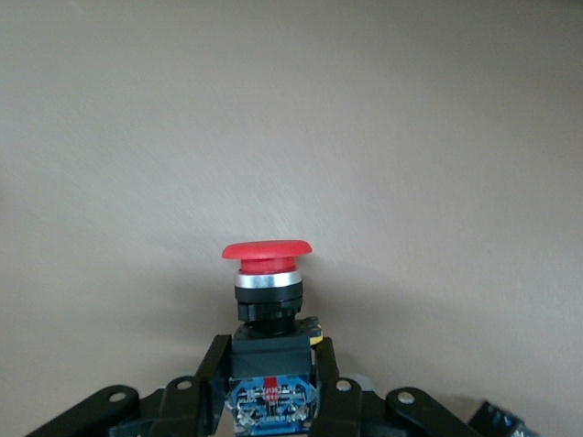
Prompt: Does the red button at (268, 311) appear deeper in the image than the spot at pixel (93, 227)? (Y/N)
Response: N

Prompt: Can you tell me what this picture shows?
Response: A mushroom-shaped push button on a dark housing stands between the black fingers of a gripper, in front of a plain greyish surface.

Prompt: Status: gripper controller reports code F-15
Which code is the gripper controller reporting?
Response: The gripper controller is reporting code F-15.

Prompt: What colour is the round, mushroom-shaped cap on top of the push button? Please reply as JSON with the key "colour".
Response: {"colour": "red"}

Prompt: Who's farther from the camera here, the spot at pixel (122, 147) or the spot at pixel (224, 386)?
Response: The spot at pixel (122, 147)

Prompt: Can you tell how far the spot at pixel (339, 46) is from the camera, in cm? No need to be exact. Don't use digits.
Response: Twenty centimetres

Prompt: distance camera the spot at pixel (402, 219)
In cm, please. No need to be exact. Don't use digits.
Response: Nineteen centimetres

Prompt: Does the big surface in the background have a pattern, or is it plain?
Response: Plain, with no bold pattern

